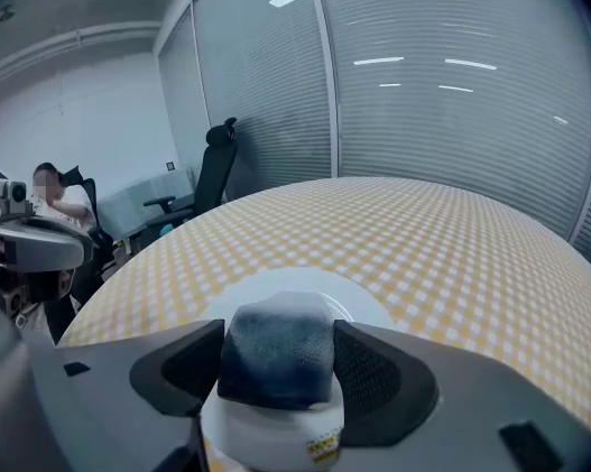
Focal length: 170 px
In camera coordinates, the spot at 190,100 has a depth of 113.2 cm.
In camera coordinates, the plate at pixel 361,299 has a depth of 12.6 cm.
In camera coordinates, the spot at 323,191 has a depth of 41.2 cm.
